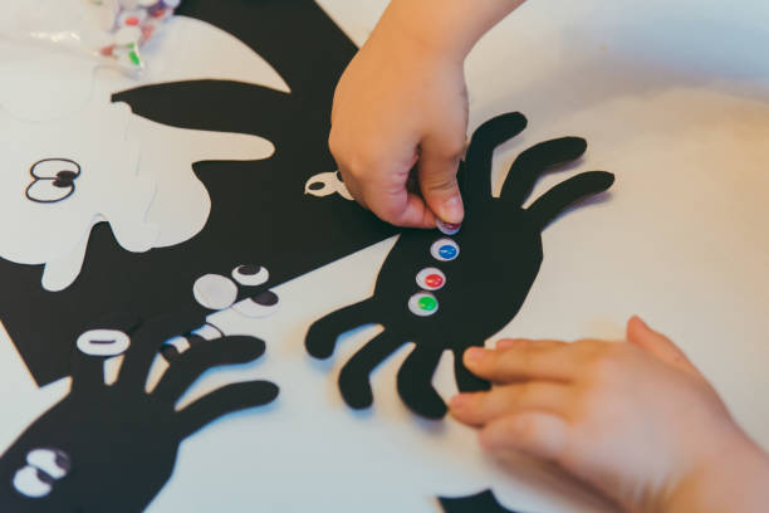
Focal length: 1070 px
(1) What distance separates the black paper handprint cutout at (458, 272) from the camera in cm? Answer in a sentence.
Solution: The black paper handprint cutout at (458, 272) sits about 40.4 cm away.
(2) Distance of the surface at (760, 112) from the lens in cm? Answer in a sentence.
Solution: Its depth is about 46.2 cm.
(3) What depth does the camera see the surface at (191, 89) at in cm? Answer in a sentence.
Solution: The surface at (191, 89) sits about 47.0 cm away.
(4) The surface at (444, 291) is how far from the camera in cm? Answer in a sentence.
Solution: It's roughly 39.9 cm from the lens.
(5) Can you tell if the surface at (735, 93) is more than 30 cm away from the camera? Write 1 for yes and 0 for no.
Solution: 1
